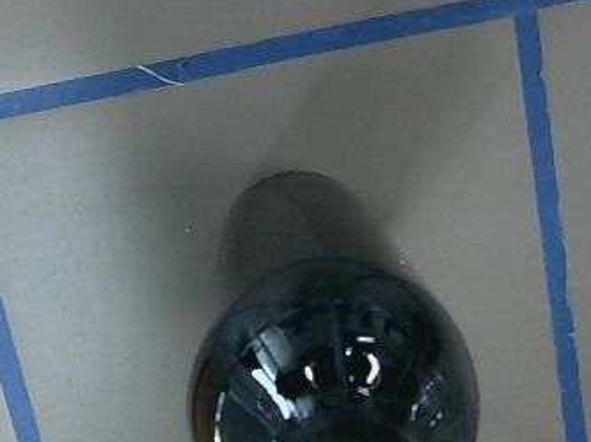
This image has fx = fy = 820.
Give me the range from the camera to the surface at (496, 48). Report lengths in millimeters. Approx. 336 mm.
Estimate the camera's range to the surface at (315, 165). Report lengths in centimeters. Approx. 34.3 cm.
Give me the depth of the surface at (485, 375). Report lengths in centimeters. Approx. 37.2 cm.
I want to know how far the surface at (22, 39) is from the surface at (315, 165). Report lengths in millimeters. Approx. 128 mm.
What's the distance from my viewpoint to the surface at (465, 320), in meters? Approx. 0.365 m.
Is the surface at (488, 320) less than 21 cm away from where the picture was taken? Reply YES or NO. NO.
